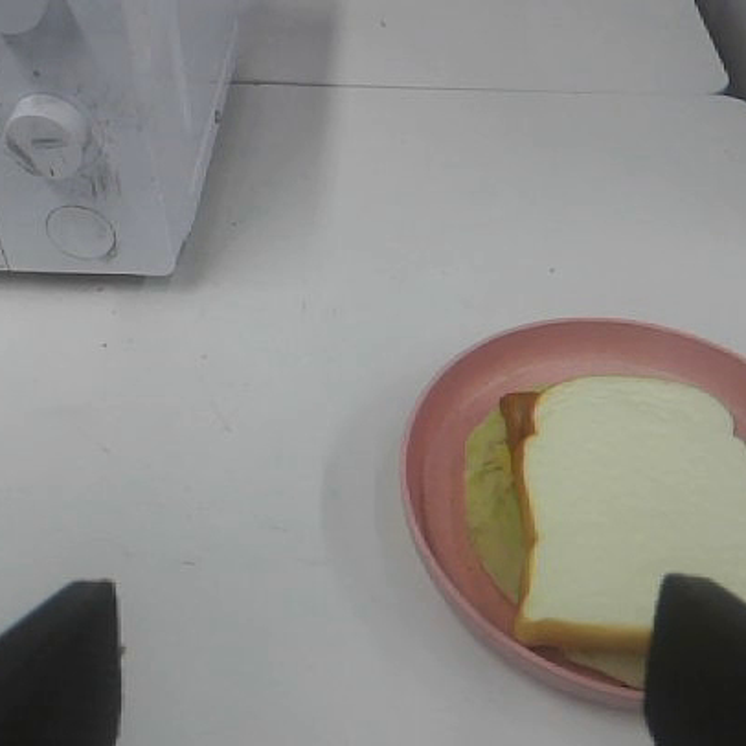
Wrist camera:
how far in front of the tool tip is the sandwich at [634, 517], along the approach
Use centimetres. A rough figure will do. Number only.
22
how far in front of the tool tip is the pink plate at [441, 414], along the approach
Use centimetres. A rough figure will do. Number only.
30
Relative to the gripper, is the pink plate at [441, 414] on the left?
No
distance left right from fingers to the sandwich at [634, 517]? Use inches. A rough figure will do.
right by 4
